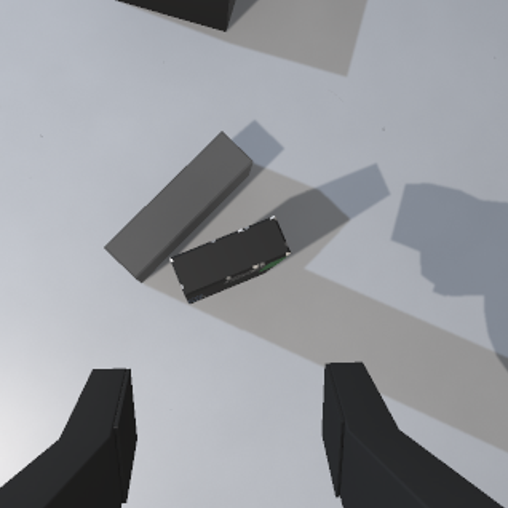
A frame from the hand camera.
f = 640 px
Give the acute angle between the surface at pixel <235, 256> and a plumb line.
~90 degrees

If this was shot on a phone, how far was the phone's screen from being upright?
~82 degrees

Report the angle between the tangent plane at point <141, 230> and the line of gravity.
~90 degrees

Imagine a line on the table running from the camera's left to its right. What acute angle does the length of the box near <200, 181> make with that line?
~46 degrees

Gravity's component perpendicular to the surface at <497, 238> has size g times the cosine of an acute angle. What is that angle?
~0 degrees

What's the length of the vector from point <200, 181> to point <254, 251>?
~2.7 inches

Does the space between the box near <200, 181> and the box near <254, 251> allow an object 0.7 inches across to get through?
nope

